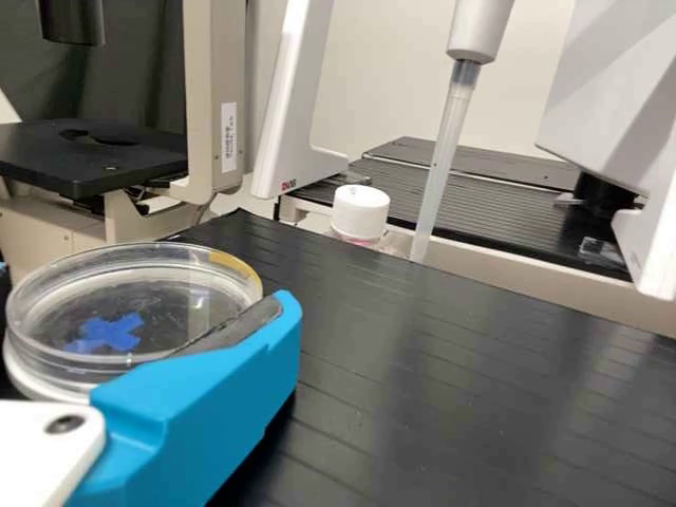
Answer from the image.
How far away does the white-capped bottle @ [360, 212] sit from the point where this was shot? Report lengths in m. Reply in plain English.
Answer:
In camera coordinates, the white-capped bottle @ [360, 212] has a depth of 0.312 metres.
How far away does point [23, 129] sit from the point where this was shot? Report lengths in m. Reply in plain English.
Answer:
In camera coordinates, point [23, 129] has a depth of 0.424 metres.
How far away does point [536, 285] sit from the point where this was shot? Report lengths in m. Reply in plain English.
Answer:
In camera coordinates, point [536, 285] has a depth of 0.344 metres.
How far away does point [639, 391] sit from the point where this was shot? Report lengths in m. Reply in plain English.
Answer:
In camera coordinates, point [639, 391] has a depth of 0.190 metres.
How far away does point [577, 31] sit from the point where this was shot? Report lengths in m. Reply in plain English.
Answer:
In camera coordinates, point [577, 31] has a depth of 0.505 metres.
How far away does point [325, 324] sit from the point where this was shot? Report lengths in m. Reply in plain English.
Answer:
In camera coordinates, point [325, 324] has a depth of 0.209 metres.
